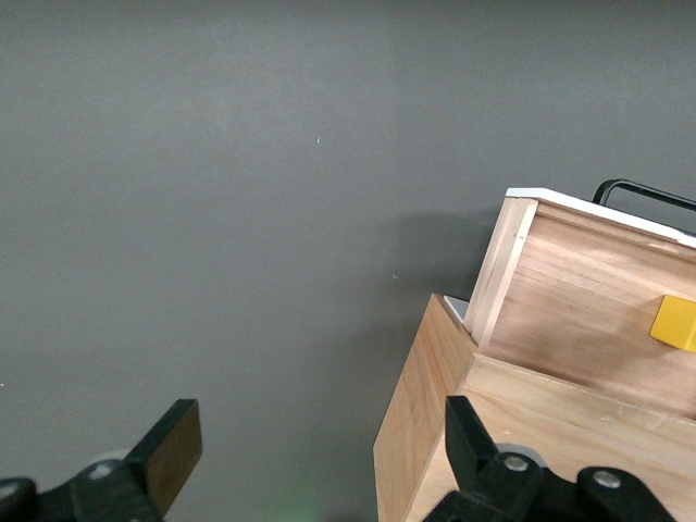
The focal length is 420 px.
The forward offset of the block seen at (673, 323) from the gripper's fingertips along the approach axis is 26.0 cm.
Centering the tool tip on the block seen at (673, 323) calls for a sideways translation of 33.7 cm to the right.
